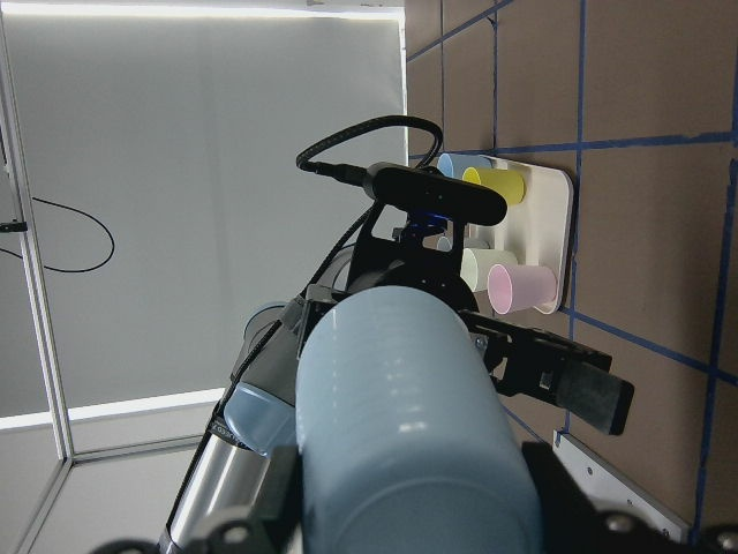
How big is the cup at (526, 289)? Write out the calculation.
Physical size ≈ 10.3 cm
Endpoints: (488, 289), (556, 289)
Apparent size = 556 - 488 = 68 px
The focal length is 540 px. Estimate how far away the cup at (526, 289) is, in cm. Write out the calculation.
Distance = focal length × physical size / apparent size = 540 × 10.3 / 68 = 81.8 cm
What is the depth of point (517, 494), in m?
0.124
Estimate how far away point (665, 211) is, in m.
0.600
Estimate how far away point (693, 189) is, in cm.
56.1
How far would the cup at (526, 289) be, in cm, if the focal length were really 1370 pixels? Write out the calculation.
Distance = focal length × physical size / apparent size = 1370 × 10.3 / 68 = 207.5 cm
